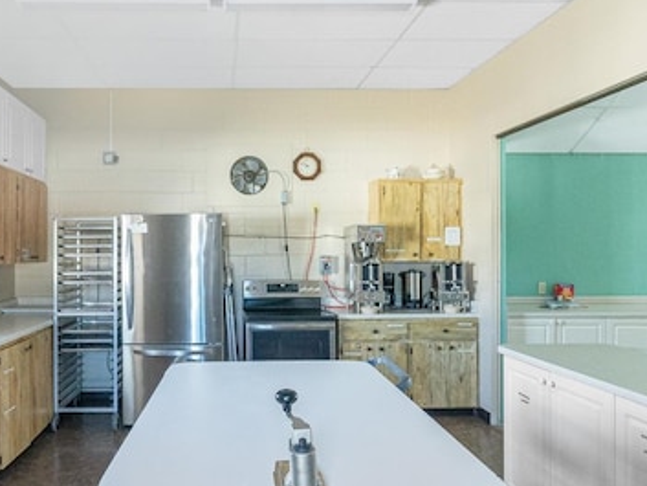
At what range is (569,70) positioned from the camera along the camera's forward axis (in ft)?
11.2

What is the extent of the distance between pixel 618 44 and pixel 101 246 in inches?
150

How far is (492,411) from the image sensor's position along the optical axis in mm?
4413

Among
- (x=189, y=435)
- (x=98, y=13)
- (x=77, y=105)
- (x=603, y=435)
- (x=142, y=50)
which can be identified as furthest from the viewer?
(x=77, y=105)

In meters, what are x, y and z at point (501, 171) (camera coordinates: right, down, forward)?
(1.38, -0.57, 4.40)

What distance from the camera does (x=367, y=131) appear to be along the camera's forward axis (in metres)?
5.18

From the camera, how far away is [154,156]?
187 inches

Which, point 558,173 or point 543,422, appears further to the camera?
point 558,173

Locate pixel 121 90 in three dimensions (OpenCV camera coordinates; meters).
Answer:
(-2.01, -1.50, 4.73)

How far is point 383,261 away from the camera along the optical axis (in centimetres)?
490

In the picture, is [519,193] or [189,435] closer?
[189,435]

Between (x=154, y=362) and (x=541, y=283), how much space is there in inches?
146

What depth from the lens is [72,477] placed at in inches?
118

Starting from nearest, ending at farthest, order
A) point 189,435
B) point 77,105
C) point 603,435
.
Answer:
point 189,435, point 603,435, point 77,105

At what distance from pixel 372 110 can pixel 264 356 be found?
2665mm

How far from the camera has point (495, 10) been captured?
10.9 feet

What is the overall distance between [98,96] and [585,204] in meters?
4.82

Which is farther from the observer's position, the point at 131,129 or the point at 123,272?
the point at 131,129

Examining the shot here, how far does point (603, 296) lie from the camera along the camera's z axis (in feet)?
17.6

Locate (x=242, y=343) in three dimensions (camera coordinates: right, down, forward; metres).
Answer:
(-0.73, 0.89, 4.32)

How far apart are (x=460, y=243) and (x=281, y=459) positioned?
405cm

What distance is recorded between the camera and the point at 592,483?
230 centimetres

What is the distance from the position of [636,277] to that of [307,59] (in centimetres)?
385
